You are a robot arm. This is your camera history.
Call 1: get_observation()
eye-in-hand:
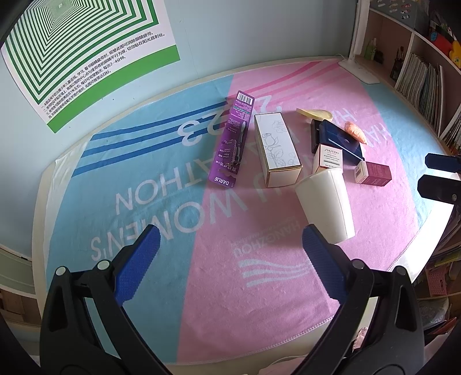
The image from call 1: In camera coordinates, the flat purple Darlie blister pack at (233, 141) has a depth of 28.0cm.
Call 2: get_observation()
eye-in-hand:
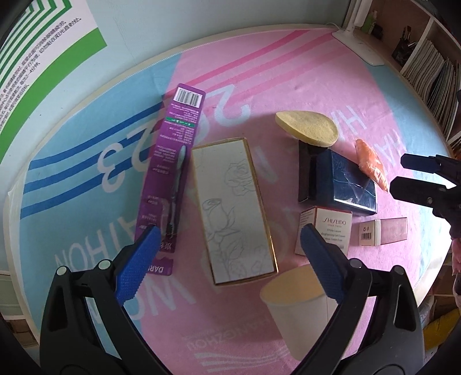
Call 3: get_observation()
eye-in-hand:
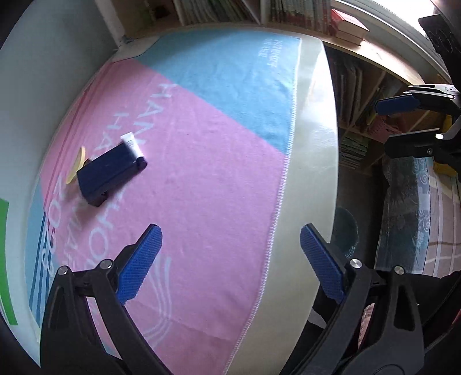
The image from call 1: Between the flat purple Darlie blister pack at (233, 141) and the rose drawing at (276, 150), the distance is 7.7cm.
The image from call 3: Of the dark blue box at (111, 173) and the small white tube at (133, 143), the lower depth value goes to the dark blue box.
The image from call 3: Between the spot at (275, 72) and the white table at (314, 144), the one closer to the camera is the white table at (314, 144).
